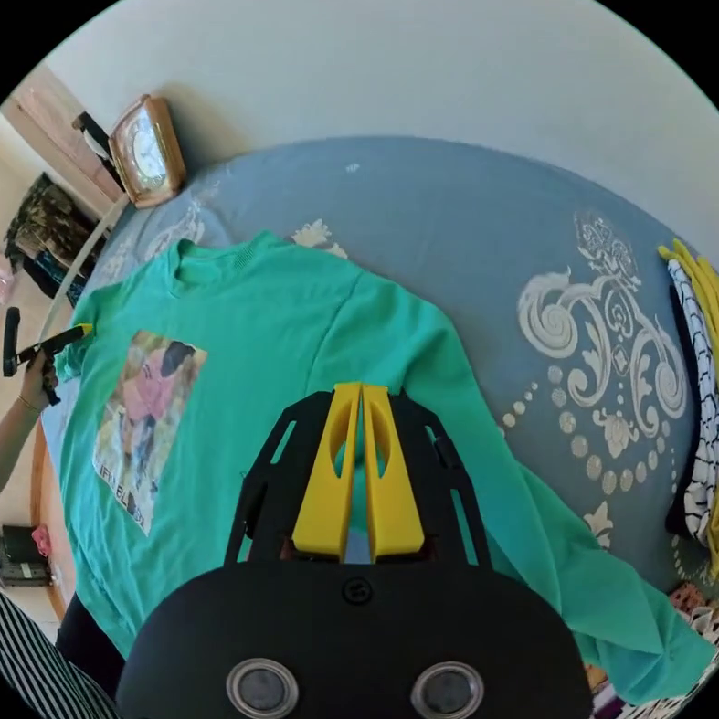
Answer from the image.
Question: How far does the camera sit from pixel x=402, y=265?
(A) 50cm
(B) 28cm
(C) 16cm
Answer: B

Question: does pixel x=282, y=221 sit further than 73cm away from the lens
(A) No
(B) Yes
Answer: A

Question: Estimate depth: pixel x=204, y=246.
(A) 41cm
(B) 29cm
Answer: A

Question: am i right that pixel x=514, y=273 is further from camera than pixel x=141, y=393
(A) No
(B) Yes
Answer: A

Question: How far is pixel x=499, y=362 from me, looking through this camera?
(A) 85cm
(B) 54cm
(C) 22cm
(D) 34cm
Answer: C

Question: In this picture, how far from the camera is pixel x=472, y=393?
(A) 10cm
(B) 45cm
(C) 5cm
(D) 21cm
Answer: D

